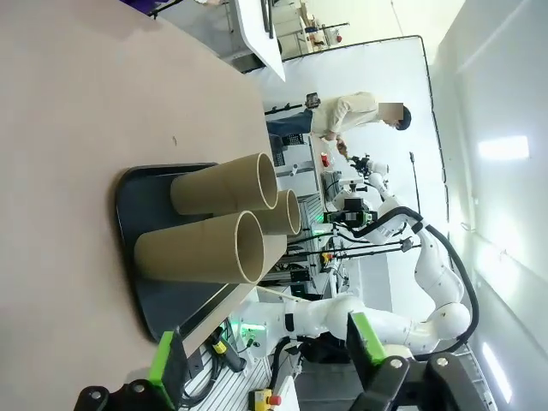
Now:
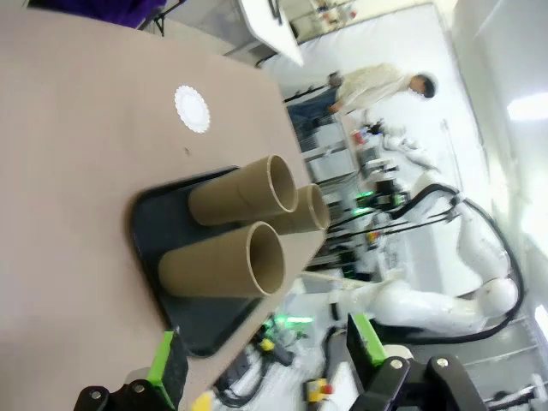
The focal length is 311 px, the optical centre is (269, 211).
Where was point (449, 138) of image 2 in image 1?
[414, 171]
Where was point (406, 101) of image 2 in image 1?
[379, 130]
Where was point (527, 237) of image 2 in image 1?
[480, 274]
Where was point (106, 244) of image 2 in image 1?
[89, 215]
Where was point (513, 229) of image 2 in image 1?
[467, 265]
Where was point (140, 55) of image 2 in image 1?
[146, 37]
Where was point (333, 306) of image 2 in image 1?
[288, 316]
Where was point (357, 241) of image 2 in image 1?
[311, 261]
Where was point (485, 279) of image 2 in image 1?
[441, 303]
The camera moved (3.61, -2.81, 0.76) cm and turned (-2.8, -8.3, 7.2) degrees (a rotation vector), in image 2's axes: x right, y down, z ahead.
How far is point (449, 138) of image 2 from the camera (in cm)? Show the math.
Same point in image 1: (414, 171)
Lens distortion: too large to triangulate
Depth by eye ≈ 289.8 cm
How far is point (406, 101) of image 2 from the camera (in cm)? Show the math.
Same point in image 1: (379, 130)
Lens distortion: too large to triangulate
Depth by eye ≈ 292.7 cm
